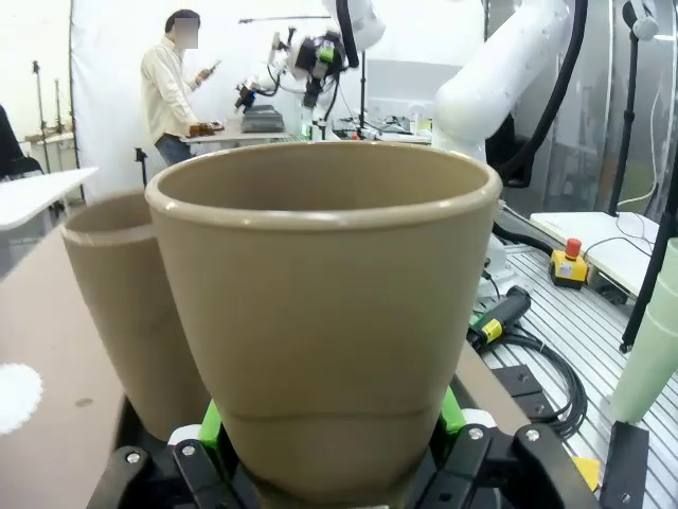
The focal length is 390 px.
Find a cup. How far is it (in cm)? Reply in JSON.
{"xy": [323, 262], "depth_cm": 5.5}
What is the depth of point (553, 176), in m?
3.04
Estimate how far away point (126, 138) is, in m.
2.34
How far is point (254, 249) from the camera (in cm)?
5.5
